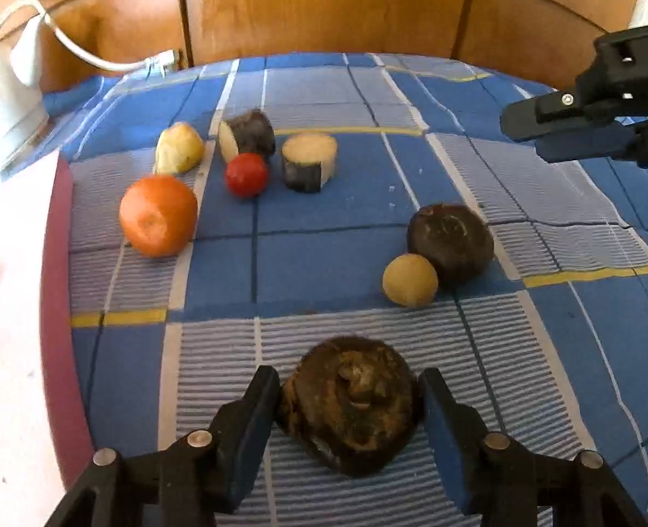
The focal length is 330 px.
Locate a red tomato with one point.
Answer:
[247,174]

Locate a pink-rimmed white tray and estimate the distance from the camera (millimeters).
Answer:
[59,289], 129 millimeters

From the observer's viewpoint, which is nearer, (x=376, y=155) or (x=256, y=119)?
(x=256, y=119)

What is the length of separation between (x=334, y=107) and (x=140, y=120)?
18.3 cm

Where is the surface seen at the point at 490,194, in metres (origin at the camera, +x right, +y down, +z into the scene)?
(0.114, -0.050, 0.208)

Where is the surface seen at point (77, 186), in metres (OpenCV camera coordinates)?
(-0.192, -0.063, 0.202)

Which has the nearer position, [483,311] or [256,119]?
[483,311]

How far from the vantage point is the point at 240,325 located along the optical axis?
0.14 metres

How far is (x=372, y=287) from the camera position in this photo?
0.16 meters

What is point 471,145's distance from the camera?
0.819 ft

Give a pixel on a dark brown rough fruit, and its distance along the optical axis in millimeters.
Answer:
(349, 403), 94 millimeters

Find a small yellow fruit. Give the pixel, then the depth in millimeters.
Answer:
[411,281], 136 millimeters

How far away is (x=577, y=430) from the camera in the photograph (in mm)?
104

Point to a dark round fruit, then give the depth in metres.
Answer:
(450, 234), 0.150 metres

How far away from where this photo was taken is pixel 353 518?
0.09 metres

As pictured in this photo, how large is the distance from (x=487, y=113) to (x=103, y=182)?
0.36 meters

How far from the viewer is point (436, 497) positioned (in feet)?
0.30

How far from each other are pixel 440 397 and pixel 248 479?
60mm

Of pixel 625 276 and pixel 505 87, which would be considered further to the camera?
pixel 505 87

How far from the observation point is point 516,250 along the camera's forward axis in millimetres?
175

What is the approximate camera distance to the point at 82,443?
88mm

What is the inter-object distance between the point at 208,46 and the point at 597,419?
54.6 centimetres
